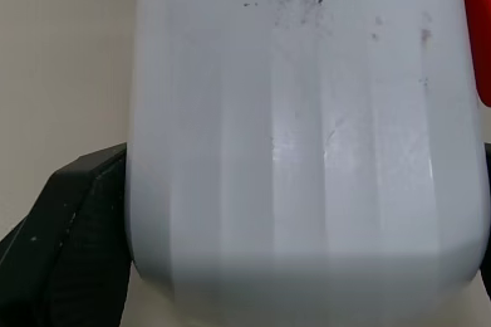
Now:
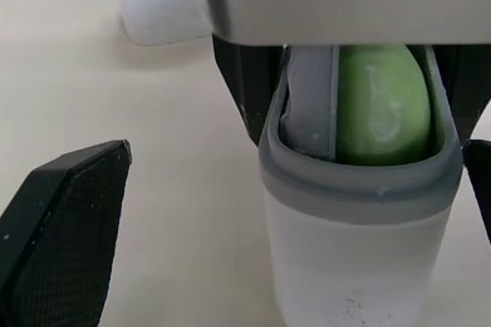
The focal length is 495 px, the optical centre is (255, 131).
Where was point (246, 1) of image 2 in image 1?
moved
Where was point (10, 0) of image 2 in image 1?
out of view
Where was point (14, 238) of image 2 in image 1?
on the gripper
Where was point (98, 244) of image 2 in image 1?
on the gripper
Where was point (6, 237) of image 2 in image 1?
on the gripper
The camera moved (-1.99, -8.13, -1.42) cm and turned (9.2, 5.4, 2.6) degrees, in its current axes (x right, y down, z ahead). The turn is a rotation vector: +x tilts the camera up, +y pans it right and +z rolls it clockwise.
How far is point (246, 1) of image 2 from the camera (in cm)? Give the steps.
Same point in image 1: it moved, so can't triangulate
Depth ≈ 6.1 cm
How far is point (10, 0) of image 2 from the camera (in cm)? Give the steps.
Same point in image 1: out of view, so can't triangulate
Depth ≈ 27.7 cm
